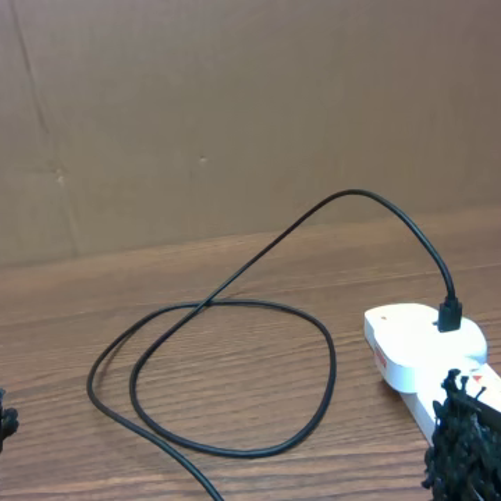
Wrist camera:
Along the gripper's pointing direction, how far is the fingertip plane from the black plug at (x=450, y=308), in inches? The black plug at (x=450, y=308) is 7.2 inches ahead.
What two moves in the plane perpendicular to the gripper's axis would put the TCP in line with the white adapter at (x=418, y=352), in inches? It's 5.1 inches to the right and 4.5 inches down.
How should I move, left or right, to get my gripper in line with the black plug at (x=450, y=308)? Right.
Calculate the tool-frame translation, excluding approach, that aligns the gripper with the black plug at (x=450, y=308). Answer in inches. In the tool frame, pointing the fingers straight at the black plug at (x=450, y=308) calls for a shift of 5.9 inches to the right and 3.5 inches down.
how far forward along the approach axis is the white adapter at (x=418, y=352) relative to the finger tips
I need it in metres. The white adapter at (x=418, y=352) is 0.171 metres ahead.
